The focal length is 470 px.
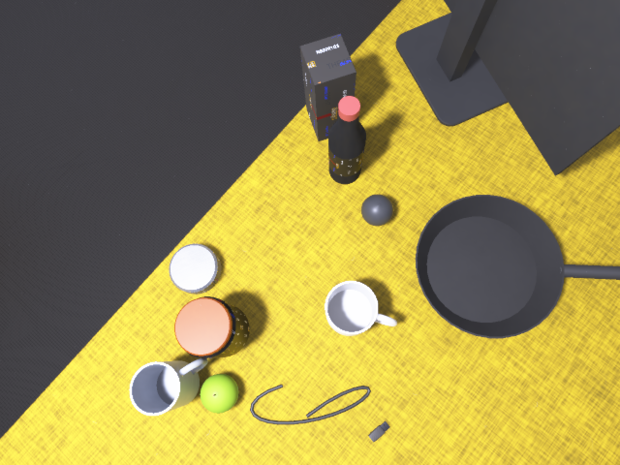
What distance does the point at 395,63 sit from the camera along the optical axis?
0.916 meters

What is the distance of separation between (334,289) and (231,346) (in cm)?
17.9

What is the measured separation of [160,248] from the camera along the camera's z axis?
5.565ft

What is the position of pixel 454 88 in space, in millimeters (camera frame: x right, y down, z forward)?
(275, -274, 885)

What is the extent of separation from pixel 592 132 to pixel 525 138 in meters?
0.239

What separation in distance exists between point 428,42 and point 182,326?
701 mm

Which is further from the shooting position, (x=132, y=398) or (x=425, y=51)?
(x=425, y=51)

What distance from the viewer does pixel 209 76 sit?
6.120 ft

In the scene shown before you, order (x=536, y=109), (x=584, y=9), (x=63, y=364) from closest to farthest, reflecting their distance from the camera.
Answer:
1. (x=584, y=9)
2. (x=536, y=109)
3. (x=63, y=364)

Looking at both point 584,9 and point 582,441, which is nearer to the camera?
point 584,9

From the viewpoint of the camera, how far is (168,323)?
81.0cm

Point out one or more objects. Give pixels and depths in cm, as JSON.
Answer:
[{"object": "jar", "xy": [211, 328], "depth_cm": 66.4}, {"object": "mug", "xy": [163, 387], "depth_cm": 78.0}, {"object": "box", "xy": [326, 80], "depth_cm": 69.5}]

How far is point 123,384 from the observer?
2.585 ft

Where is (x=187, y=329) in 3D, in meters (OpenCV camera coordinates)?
(-0.175, 0.139, 0.665)

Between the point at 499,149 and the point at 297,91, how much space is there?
3.678ft

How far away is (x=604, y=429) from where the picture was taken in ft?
2.414

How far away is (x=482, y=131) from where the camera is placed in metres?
0.872

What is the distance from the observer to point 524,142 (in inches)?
33.93
